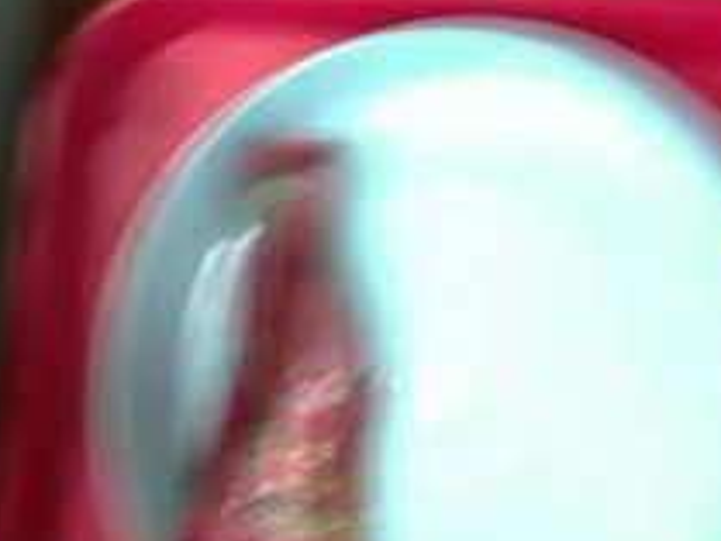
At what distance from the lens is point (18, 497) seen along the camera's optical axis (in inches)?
13.21

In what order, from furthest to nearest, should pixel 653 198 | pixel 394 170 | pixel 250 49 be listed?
pixel 250 49
pixel 394 170
pixel 653 198

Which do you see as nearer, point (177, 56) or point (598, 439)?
point (598, 439)

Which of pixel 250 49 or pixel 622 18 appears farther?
pixel 250 49

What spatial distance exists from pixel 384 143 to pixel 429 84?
20mm

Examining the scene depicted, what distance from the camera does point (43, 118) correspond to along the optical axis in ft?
1.094

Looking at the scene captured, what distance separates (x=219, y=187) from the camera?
298 mm

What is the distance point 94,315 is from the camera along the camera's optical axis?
0.335 metres

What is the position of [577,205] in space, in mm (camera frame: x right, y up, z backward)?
(53, 16, -269)

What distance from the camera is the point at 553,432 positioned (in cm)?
27.3

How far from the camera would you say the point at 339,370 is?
28.8 cm

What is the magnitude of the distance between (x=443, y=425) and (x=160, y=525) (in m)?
0.081

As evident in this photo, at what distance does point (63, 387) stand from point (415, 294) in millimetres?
114

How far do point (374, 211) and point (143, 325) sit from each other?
2.74 inches

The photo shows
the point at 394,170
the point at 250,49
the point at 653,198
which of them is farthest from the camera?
the point at 250,49

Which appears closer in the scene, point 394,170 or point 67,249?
point 394,170

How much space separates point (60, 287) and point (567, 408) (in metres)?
0.152

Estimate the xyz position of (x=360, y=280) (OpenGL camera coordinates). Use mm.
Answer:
(1, -2, -294)

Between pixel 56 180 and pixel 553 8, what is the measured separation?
151 millimetres

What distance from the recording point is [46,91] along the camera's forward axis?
1.114 ft

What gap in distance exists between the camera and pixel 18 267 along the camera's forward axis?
1.127ft

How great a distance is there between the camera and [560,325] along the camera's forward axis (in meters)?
0.272

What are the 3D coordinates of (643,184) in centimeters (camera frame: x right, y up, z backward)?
(6.7, 2.0, -25.9)
